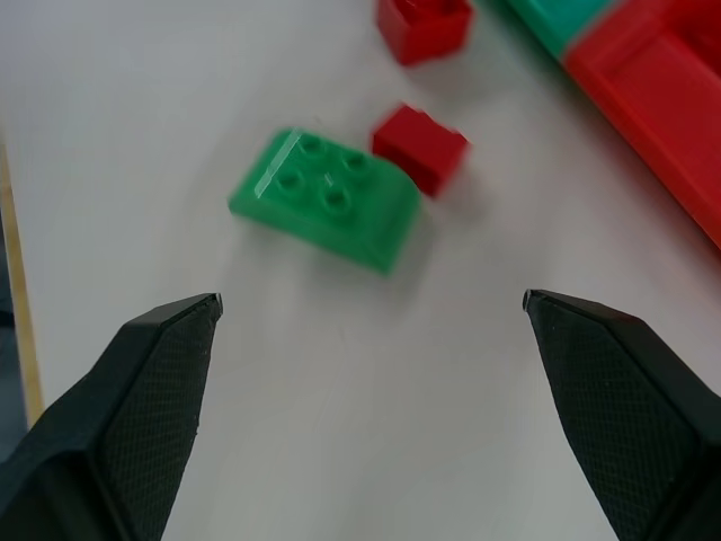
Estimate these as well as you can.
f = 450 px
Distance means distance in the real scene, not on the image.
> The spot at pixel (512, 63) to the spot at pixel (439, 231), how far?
Around 3.7 in.
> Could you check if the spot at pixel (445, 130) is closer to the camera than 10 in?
Yes.
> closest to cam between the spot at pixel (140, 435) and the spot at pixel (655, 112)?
The spot at pixel (140, 435).
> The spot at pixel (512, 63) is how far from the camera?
Around 7.8 in.
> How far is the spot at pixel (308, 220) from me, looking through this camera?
Around 5.8 in.
